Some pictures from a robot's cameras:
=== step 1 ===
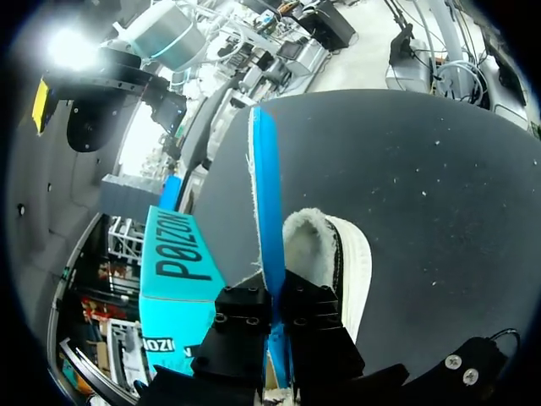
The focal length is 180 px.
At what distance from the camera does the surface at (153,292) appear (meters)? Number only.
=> 0.187
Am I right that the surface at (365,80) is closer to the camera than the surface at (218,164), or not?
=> no
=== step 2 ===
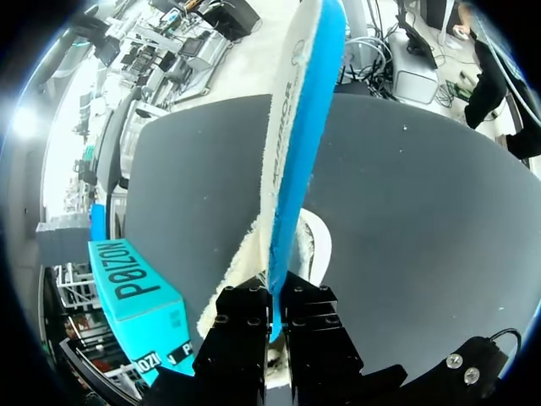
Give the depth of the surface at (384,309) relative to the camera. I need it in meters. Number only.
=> 0.145
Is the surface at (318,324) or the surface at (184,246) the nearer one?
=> surface at (318,324)
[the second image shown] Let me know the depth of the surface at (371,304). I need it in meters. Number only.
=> 0.152
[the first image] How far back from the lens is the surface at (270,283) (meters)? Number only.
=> 0.091
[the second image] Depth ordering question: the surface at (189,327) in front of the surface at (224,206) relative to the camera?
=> no
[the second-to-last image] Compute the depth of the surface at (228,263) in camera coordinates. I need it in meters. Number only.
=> 0.307
